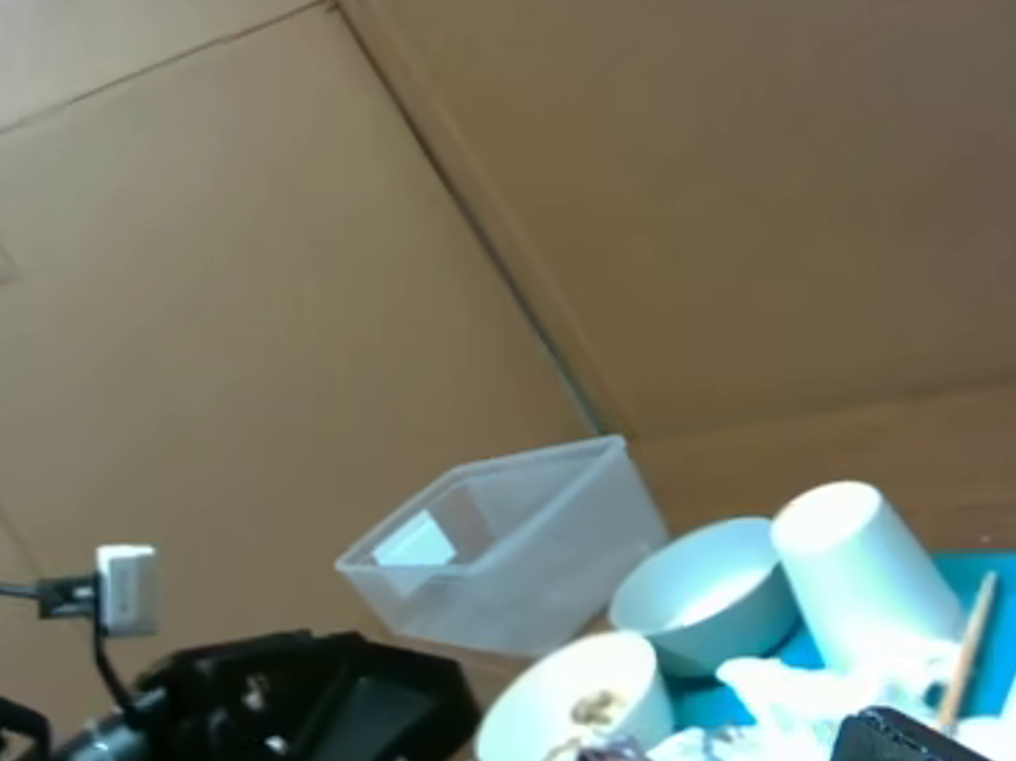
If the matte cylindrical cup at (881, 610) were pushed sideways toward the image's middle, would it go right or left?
left
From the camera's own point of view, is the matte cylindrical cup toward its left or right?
right
